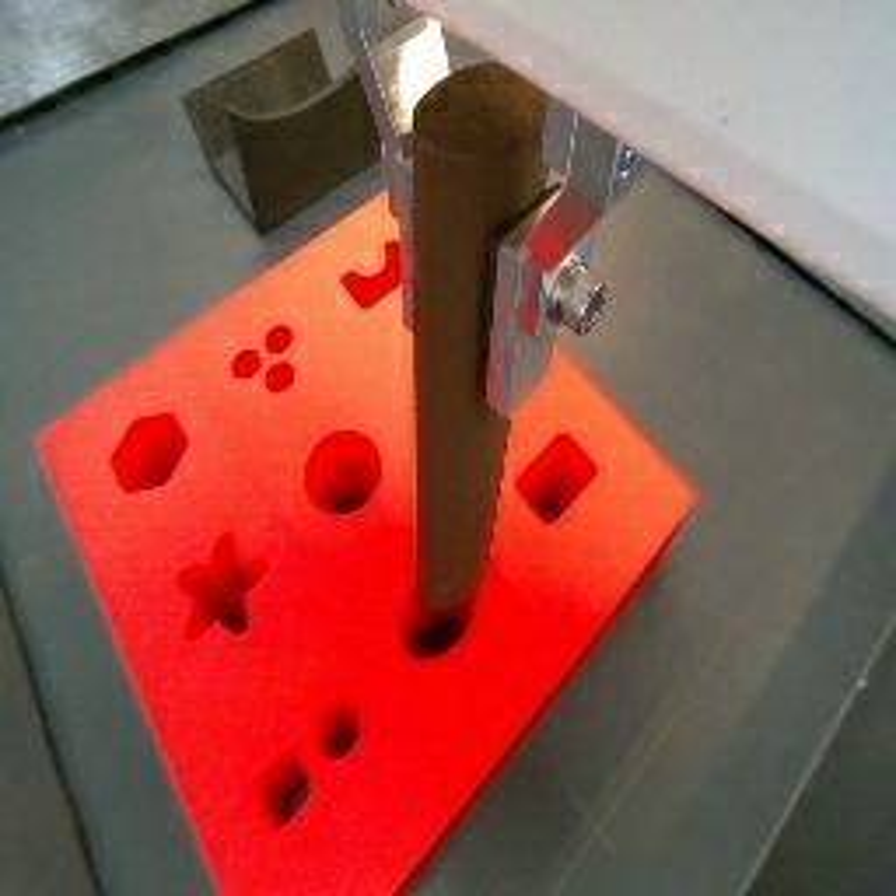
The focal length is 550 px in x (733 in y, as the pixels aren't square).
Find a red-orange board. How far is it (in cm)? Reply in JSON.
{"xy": [239, 502], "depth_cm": 25.3}
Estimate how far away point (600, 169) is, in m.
0.099
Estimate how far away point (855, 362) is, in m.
0.354
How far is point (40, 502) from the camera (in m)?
0.309
